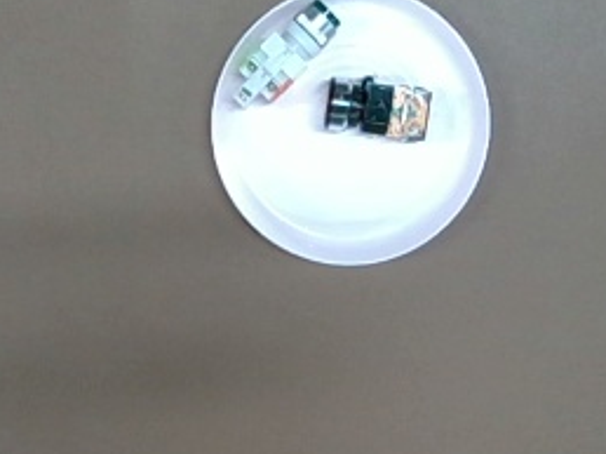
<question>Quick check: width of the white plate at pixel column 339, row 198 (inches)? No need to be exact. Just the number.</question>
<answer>7</answer>
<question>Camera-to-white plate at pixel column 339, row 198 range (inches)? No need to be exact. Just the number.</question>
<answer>25</answer>
